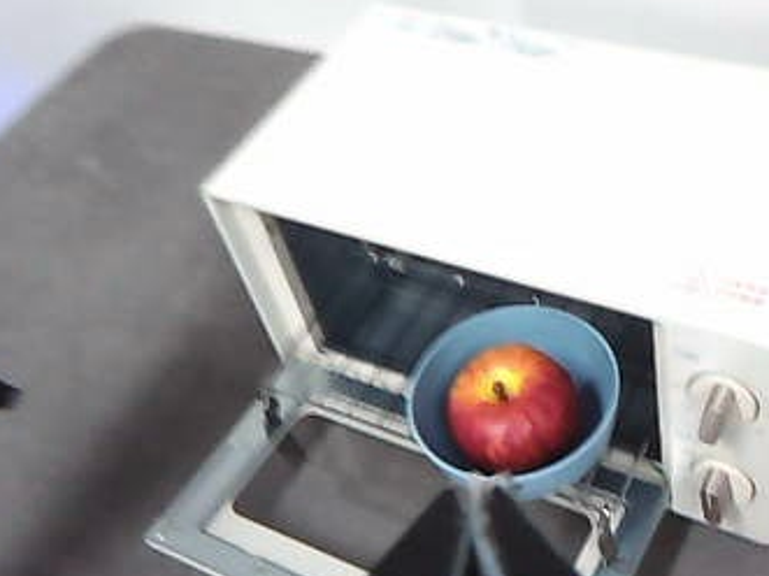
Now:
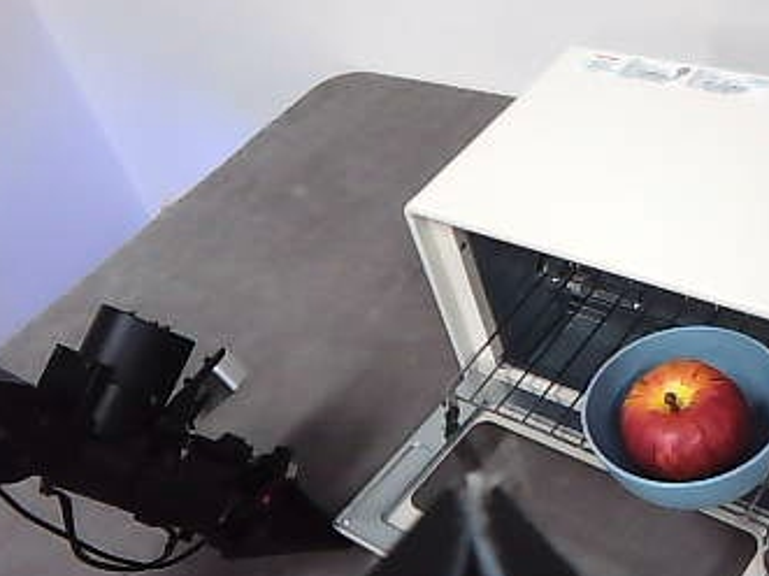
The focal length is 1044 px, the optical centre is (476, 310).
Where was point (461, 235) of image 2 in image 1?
[267, 219]
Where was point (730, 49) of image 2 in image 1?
[543, 6]
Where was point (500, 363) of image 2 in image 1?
[321, 349]
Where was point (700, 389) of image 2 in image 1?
[528, 376]
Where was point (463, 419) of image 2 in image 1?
[285, 413]
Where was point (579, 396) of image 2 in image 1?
[405, 382]
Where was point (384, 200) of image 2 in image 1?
[185, 171]
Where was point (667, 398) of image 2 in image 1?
[495, 387]
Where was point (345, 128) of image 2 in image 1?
[138, 92]
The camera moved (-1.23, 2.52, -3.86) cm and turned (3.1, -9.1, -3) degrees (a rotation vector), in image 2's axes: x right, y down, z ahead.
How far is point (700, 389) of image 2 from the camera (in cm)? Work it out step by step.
Match in image 1: (528, 376)
Lens distortion: small
Corrected for the turn = (528, 376) rotated by (-3.1, 9.1, 3) degrees = (692, 442)
Disparity in y = 442 - 389 = 53 px
Pixels from centre = 442 - 310 = 132 px
Depth = (focal length × move down - pixels from centre × move ahead) / disparity = (1044 × 2.52 - 132 × (-3.86)) / 53 = (2630.88 - (-509.52)) / 53 = 3140.4 / 53 = 59.3 cm
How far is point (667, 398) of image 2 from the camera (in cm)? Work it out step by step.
Match in image 1: (495, 387)
Lens distortion: small
Corrected for the turn = (495, 387) rotated by (-3.1, 9.1, 3) degrees = (658, 451)
Disparity in y = 451 - 398 = 53 px
Pixels from centre = 451 - 310 = 141 px
Depth = (focal length × move down - pixels from centre × move ahead) / disparity = (1044 × 2.52 - 141 × (-3.86)) / 53 = (2630.88 - (-544.26)) / 53 = 3175.14 / 53 = 59.9 cm
